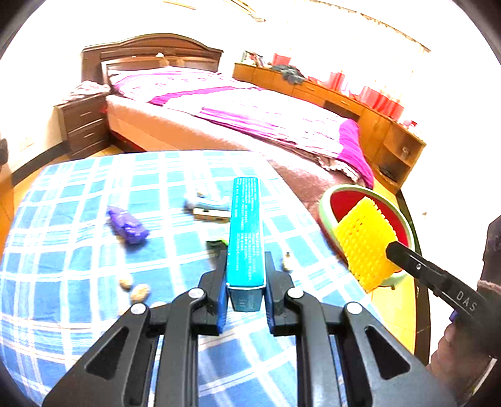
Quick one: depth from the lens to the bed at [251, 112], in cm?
Somewhere near 92.0 centimeters.
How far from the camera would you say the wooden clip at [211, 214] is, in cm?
Around 27.6 centimeters.
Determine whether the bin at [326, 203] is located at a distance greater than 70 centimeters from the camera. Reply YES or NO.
NO
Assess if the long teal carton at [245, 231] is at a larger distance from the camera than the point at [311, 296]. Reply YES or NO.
YES
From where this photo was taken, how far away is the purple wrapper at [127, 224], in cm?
It's roughly 20.0 centimeters from the lens.
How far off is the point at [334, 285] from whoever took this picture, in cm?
23.7 centimeters, roughly.
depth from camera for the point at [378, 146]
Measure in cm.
Somewhere near 224.2 centimeters.
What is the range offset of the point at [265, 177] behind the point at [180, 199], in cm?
Depth difference is 11.1 centimeters.
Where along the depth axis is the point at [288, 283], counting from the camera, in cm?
Roughly 8.8 centimeters.
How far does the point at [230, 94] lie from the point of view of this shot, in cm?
I'd estimate 137.1 centimeters.
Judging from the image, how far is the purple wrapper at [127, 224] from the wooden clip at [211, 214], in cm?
roughly 12.0 centimeters
